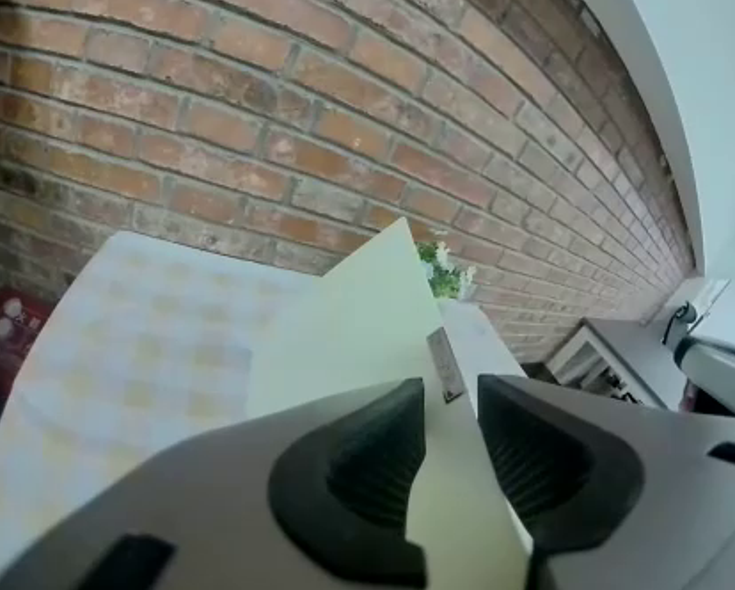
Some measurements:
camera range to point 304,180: 40 cm
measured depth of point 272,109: 32 cm
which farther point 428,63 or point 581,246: point 581,246
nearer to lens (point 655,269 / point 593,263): point 593,263
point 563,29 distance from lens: 24 cm
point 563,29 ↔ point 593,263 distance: 77 cm
